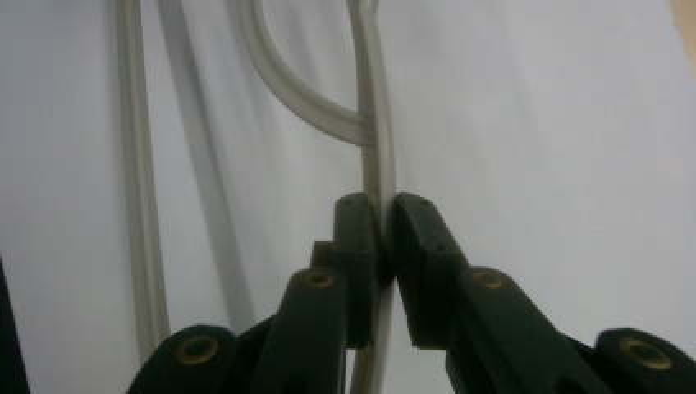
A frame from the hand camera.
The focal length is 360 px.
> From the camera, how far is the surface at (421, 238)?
~7.7 cm
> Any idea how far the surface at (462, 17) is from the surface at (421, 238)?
~21.2 cm
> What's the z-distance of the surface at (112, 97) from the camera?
~16.3 cm
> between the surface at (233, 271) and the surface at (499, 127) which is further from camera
the surface at (499, 127)
